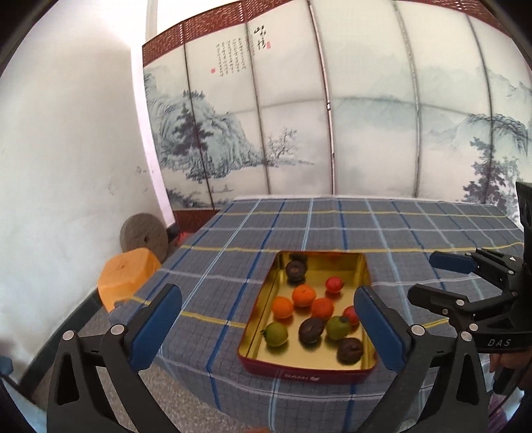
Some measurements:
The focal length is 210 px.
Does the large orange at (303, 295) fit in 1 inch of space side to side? No
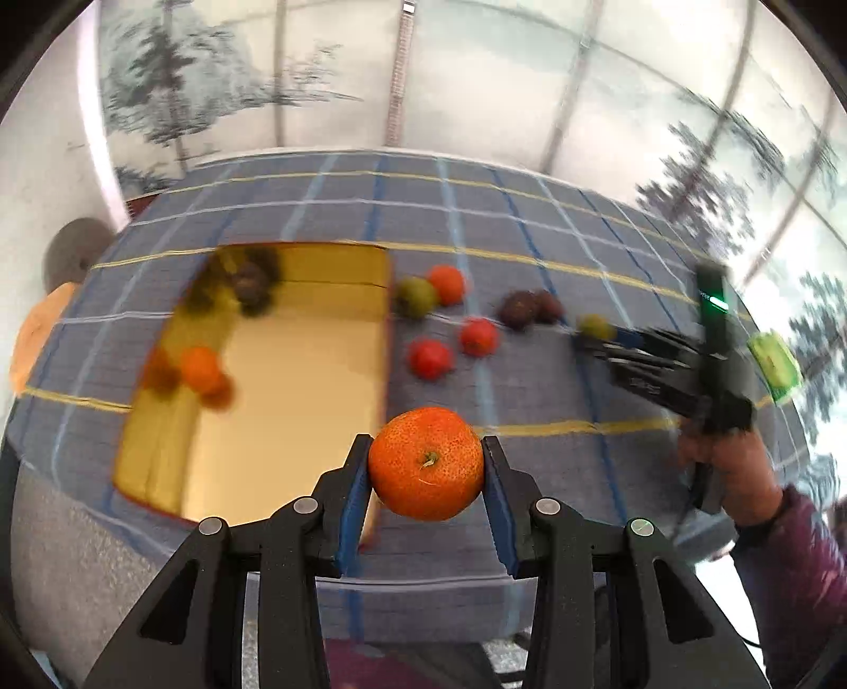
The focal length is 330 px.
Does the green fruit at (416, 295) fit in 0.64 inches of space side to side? No
